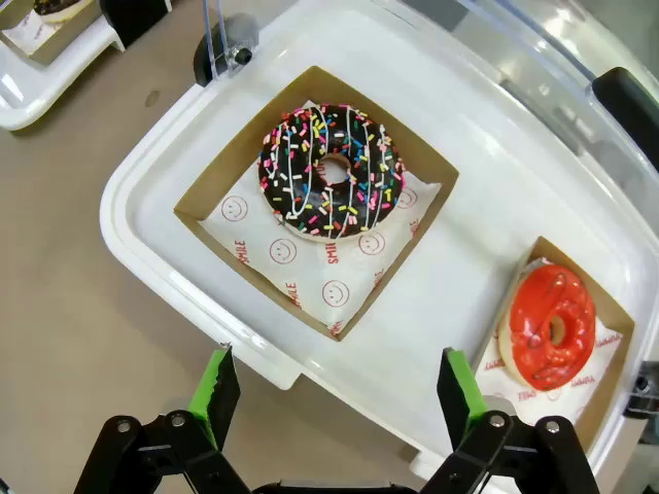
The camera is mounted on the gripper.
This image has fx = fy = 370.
Width of the dark chocolate donut at (325, 211) please. In centimeters, please.
8.8 centimeters

What's the distance from my viewpoint to the dark chocolate donut at (325, 211) (centimeters)?
21.6 centimeters

Please report the distance between the lens and the red donut at (548, 324). In centimeters, please.
22.9 centimeters

